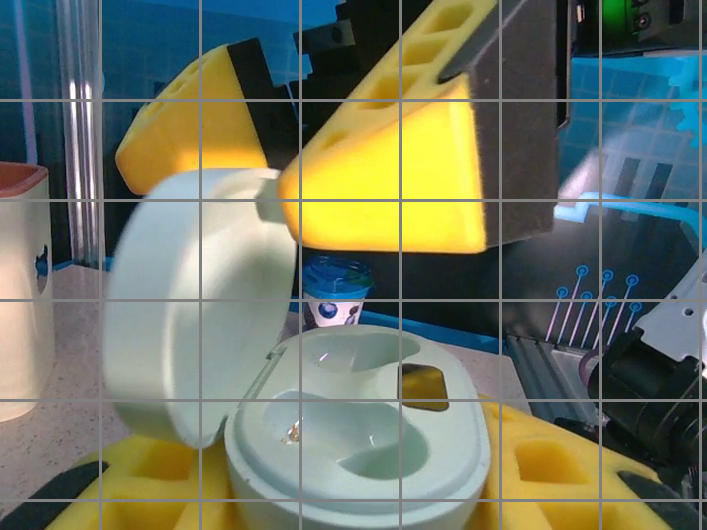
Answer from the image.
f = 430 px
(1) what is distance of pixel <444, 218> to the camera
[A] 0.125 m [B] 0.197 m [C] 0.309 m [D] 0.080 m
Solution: [D] 0.080 m
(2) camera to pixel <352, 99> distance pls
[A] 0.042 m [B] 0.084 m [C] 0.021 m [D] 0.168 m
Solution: [B] 0.084 m
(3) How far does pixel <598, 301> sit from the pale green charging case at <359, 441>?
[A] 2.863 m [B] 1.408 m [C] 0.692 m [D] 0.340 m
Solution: [C] 0.692 m
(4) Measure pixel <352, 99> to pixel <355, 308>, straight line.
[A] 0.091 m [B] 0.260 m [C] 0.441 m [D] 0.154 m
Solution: [C] 0.441 m
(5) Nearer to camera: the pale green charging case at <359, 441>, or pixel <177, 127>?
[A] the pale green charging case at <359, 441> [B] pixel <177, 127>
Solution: [A] the pale green charging case at <359, 441>
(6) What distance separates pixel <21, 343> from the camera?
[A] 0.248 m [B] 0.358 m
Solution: [B] 0.358 m
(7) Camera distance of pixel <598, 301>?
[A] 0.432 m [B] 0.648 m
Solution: [B] 0.648 m
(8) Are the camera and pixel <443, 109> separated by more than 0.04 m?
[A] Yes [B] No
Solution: [A] Yes
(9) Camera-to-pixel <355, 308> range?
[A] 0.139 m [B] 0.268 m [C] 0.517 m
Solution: [C] 0.517 m
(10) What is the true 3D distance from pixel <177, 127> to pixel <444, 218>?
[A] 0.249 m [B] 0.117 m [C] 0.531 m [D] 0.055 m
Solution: [B] 0.117 m
